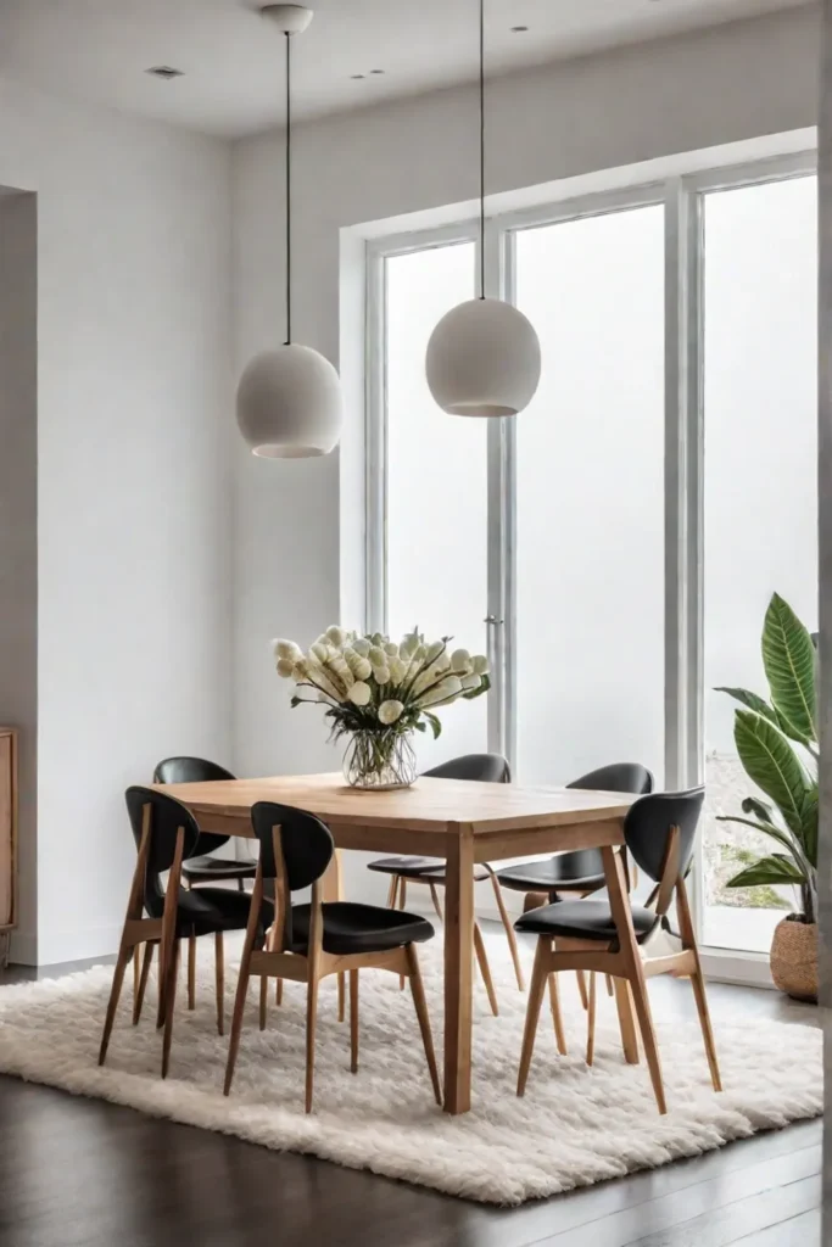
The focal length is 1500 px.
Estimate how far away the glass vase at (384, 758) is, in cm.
459.8
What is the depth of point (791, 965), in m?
5.02
